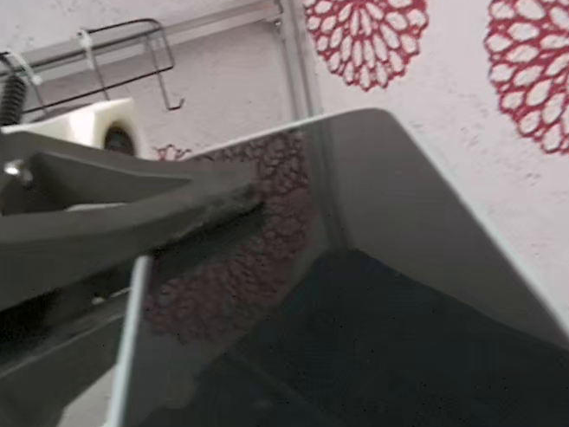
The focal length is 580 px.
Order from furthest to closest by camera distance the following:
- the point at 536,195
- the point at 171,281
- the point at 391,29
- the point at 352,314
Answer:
1. the point at 391,29
2. the point at 536,195
3. the point at 171,281
4. the point at 352,314

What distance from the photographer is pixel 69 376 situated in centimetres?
13.8

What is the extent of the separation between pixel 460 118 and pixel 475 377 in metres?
0.632

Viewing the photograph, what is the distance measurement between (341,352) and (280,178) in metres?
0.071

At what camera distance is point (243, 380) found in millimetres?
91

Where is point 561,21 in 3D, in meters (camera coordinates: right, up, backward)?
(0.253, 0.161, -0.565)

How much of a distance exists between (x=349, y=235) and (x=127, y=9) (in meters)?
0.639

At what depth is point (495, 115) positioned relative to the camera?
25.25 inches

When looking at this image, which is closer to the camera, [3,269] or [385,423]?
[385,423]

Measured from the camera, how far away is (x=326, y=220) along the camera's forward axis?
0.129 m

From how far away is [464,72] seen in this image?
0.656m

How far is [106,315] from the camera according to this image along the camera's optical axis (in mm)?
137

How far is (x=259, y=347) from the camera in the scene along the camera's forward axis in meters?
0.097

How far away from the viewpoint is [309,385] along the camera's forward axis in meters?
0.087

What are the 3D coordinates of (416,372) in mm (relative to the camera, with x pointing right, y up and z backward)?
(19, -22, -84)

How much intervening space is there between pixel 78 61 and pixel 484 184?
464 mm

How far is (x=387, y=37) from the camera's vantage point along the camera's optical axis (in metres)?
0.721

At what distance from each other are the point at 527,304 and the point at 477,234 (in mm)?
22

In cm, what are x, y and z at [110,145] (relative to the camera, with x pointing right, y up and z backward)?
(-7.1, 2.4, -23.9)

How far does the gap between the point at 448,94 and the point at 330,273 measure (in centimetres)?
61.0

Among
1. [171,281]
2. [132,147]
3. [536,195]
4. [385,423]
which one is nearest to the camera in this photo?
[385,423]

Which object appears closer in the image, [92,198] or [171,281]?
[171,281]

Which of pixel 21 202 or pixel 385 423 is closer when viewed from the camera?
pixel 385 423
